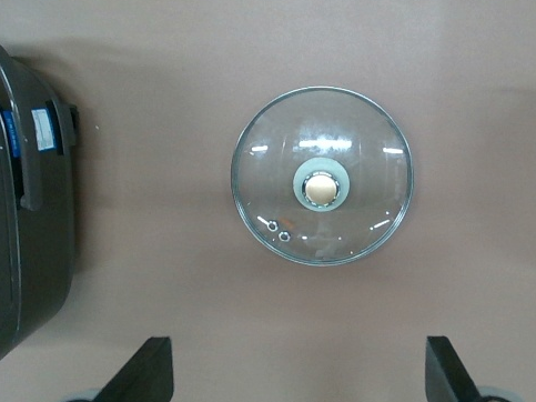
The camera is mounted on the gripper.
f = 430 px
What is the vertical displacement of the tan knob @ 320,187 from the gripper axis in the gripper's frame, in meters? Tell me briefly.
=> Target offset 0.028 metres up.
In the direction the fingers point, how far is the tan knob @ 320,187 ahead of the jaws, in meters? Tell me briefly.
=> 0.348 metres or so.
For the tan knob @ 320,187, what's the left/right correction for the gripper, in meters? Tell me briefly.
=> 0.001 metres right.
